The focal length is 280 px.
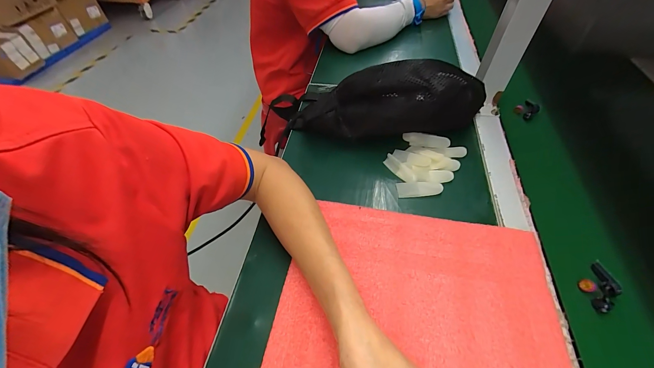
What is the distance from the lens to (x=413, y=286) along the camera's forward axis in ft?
0.963

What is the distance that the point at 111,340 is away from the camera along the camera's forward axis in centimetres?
19.5

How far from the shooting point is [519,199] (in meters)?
0.362

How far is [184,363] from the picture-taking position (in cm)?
29.5

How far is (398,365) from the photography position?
201 millimetres

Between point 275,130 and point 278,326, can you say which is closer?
point 278,326

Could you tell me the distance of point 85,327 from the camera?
0.183m

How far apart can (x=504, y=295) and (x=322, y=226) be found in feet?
0.638

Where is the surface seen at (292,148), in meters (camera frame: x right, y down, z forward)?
(-0.060, -0.062, 0.499)

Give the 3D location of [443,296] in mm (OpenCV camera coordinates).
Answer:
(118, 113, 286)

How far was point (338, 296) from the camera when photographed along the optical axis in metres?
0.232

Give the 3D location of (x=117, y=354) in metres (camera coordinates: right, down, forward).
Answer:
(-0.148, 0.120, 0.199)

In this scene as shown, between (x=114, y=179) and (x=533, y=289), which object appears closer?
(x=114, y=179)

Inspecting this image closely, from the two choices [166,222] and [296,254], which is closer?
[166,222]

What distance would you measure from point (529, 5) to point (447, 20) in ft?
1.177

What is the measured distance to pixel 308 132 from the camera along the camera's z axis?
46.2 centimetres

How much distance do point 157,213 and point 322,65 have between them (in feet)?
2.077

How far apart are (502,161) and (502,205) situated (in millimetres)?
79

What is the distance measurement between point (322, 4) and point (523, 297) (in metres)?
0.630

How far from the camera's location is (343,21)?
0.592 metres

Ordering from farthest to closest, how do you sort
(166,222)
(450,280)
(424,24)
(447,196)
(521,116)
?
(424,24) > (521,116) > (447,196) > (450,280) > (166,222)

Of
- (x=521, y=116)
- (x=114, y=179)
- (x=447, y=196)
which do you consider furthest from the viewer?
(x=521, y=116)

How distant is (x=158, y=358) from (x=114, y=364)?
0.156ft
